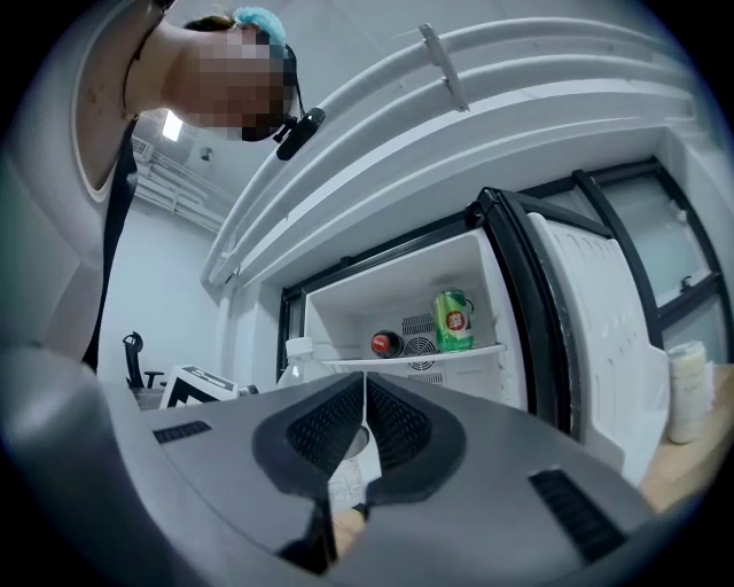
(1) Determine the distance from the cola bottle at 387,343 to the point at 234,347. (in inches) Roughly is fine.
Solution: About 86 in.
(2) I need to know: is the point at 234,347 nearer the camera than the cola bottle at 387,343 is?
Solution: Nope.
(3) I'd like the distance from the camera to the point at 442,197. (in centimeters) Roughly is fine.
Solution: About 82 cm.
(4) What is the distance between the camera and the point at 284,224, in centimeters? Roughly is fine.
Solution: About 125 cm.
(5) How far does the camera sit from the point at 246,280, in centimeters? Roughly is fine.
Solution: About 199 cm.
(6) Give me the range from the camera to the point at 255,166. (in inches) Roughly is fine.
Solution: About 70 in.
